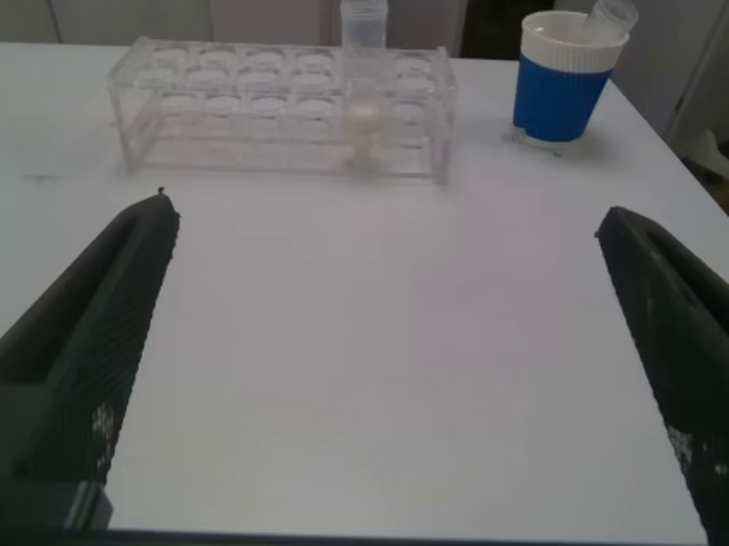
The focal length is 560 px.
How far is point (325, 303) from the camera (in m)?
0.318
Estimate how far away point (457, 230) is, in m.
0.373
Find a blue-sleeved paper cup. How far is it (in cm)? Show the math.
Position in the image: (568, 64)
Endpoints: (524, 138), (582, 14)
Apparent size = sqrt((582 - 524)^2 + (138 - 14)^2) = 137 px
Actual size: about 10.6 cm
Distance from the camera = focal length * actual size / apparent size = 560 * 10.6 / 137 = 43.3 cm
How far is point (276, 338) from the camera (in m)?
0.297
